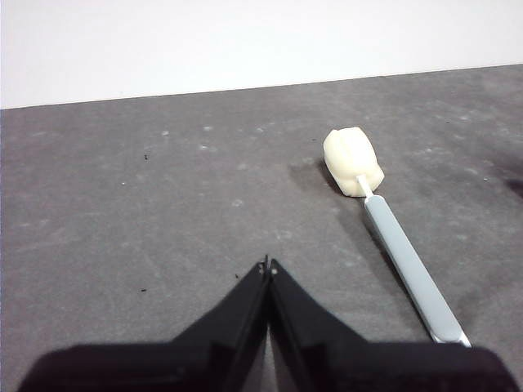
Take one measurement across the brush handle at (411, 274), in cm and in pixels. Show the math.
Actual size ≈ 1.8 cm
Edge pixels: (403, 279), (424, 268)
Size in pixels = √((424 − 403)² + (279 − 268)²) = 24 px
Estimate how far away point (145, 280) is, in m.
0.294
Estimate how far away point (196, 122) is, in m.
0.592
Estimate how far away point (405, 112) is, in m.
0.625
